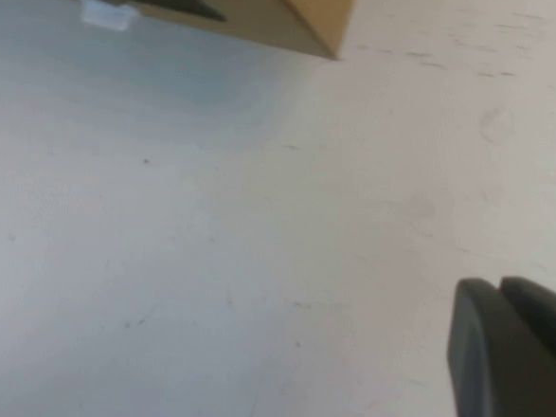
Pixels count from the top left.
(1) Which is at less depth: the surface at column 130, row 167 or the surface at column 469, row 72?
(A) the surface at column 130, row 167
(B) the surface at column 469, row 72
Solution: B
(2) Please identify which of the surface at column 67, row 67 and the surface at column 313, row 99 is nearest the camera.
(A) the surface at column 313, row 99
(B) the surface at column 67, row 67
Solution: A
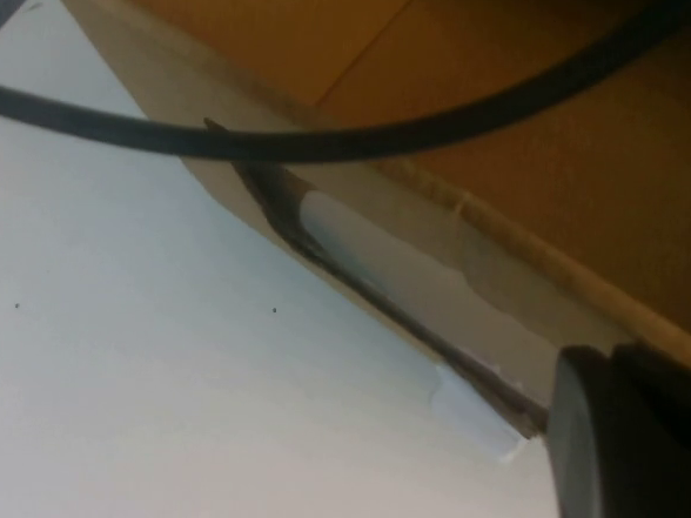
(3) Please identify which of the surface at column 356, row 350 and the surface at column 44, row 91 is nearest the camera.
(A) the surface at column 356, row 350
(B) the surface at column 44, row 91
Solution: A
